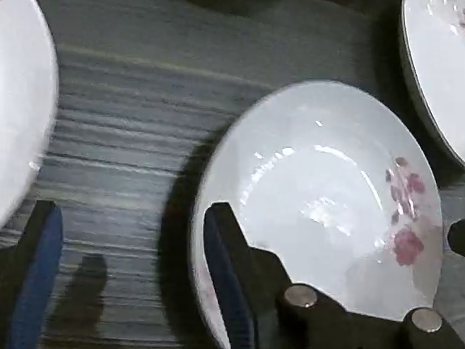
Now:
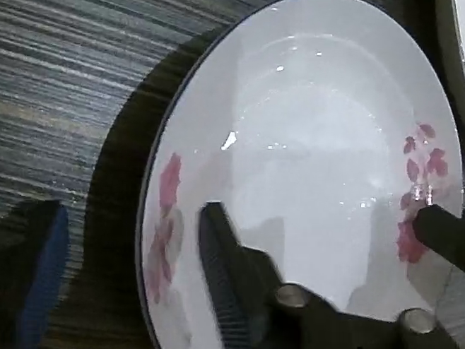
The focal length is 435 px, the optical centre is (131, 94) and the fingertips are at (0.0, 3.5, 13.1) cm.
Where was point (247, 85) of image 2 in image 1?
[255, 159]
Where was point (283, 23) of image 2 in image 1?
[275, 110]
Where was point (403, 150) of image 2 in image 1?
[385, 180]
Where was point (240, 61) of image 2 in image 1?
[247, 142]
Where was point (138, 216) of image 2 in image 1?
[188, 255]
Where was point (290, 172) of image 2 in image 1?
[295, 215]
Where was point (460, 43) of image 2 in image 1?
[420, 87]
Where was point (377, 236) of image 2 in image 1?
[375, 251]
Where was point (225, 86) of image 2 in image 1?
[238, 162]
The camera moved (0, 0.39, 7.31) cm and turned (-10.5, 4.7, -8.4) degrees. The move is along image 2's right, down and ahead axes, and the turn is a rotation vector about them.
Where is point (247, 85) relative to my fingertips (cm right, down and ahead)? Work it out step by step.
Match in image 1: (255, 159)
Lens distortion: too large to triangulate
Estimated depth ≈ 14.7 cm
Right of the camera = (x − centre x) × depth / focal length = (247 − 131) × 14.7 / 435 = 3.9 cm
Down from the camera = (y − centre y) × depth / focal length = (85 − 94) × 14.7 / 435 = -0.3 cm
Offset = (right, down, depth) − fingertips = (3.9, -0.3, 14.7) − (0.0, 3.5, 13.1) = (3.9, -3.8, 1.6) cm
Is that point where the fingertips would close? no
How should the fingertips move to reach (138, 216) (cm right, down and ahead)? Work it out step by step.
Match in image 1: (188, 255)
Lens distortion: too large to triangulate
Estimated depth ≈ 11.0 cm
Right of the camera = (x − centre x) × depth / focal length = (138 − 131) × 11.0 / 435 = 0.2 cm
Down from the camera = (y − centre y) × depth / focal length = (216 − 94) × 11.0 / 435 = 3.1 cm
Offset = (right, down, depth) − fingertips = (0.2, 3.1, 11.0) − (0.0, 3.5, 13.1) = (0.2, -0.4, -2.1) cm
Is that point where the fingertips would close? yes
